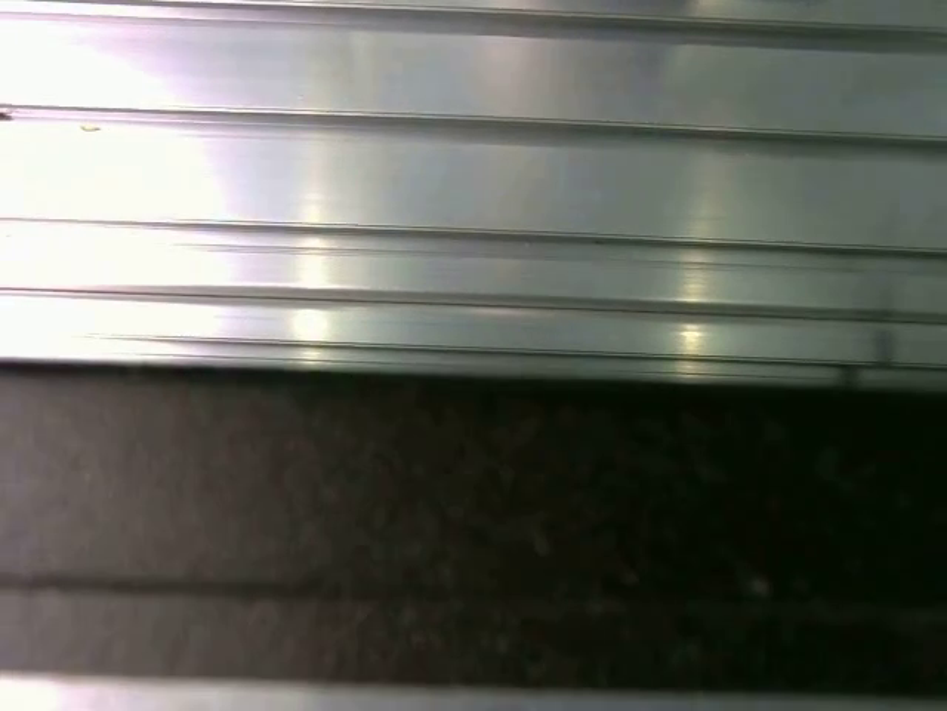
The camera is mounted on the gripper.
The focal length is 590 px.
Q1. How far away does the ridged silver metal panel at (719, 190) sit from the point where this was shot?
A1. 205mm.

